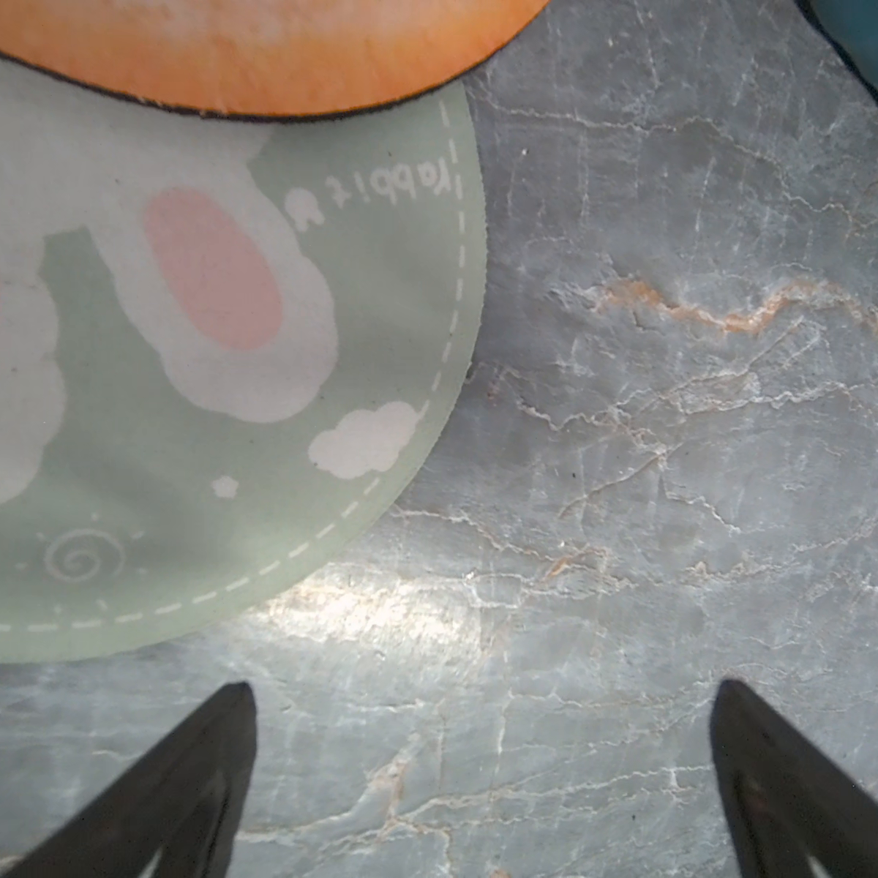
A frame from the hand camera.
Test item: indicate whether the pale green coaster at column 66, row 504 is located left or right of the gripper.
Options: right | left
left
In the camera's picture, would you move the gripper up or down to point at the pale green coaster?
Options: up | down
up
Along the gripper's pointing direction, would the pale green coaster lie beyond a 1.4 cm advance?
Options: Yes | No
Yes
